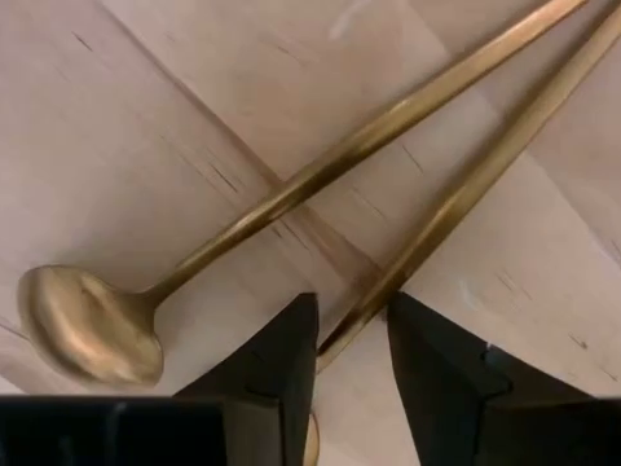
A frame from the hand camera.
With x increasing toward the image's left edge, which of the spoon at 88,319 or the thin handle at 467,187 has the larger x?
The spoon
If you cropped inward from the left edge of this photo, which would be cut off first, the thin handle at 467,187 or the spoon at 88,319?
The spoon
